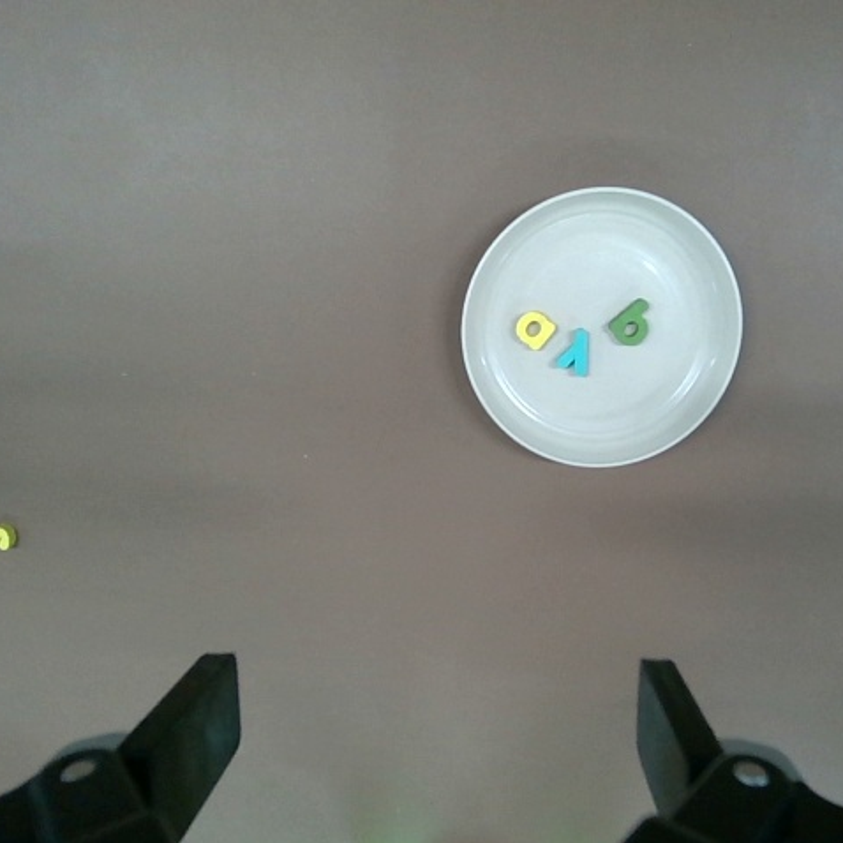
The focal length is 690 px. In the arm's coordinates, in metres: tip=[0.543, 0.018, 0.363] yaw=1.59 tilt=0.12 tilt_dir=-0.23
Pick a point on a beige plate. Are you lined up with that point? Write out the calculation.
Beige plate: pixel (503, 378)
Spot straight below the gripper: (483, 397)
Gap right in the image ≈ 0.014 m
Gap up in the image ≈ 0.013 m
Image right, in the arm's axes = (cos(yaw), sin(yaw)) = (cos(1.59), sin(1.59)) = (-0.019, 1.000)
Image up, in the arm's axes = (-sin(yaw), cos(yaw)) = (-1.000, -0.019)
Move = gap right * image right + gap up * image up = 0.014 * (-0.019, 1.000) + 0.013 * (-1.000, -0.019) = (-0.013, 0.014) m
Target = tip + move = (0.543, 0.018) + (-0.013, 0.014) = (0.530, 0.032) m
Length of the move = sqrt((-0.013)^2 + 0.014^2) = 0.019 m
Lined up (within 0.02 m)? 0.019 < 0.02, so yes
